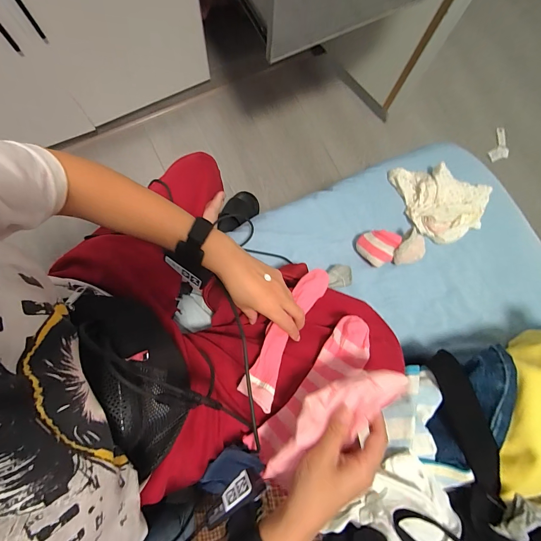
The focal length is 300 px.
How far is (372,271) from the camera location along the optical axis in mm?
626

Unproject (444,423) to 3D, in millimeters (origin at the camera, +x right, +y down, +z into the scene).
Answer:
(258, 231, 456)

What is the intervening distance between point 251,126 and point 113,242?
89.3cm

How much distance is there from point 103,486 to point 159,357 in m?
0.160

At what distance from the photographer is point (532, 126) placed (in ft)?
4.553

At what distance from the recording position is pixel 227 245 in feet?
1.256

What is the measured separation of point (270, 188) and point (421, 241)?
0.686 meters

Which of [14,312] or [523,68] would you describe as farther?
[523,68]

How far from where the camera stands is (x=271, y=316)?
0.412 metres

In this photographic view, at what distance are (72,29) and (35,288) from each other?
827mm

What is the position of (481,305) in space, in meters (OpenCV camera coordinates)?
(0.413, 0.072, 0.616)

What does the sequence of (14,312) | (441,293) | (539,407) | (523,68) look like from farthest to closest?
(523,68), (441,293), (539,407), (14,312)

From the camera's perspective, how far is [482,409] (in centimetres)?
43.6

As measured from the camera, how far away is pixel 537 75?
1.364 meters

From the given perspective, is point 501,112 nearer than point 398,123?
No

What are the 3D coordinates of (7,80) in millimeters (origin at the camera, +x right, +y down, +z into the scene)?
(-725, -520, 797)

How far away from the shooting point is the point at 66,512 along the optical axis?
7.37 inches

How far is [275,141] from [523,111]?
1.101 m

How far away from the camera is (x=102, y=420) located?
253mm

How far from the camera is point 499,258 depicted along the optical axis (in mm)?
652

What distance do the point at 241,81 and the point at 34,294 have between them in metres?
1.274

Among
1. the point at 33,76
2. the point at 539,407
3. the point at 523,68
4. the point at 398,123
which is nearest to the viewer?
the point at 539,407

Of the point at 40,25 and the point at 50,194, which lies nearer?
the point at 50,194
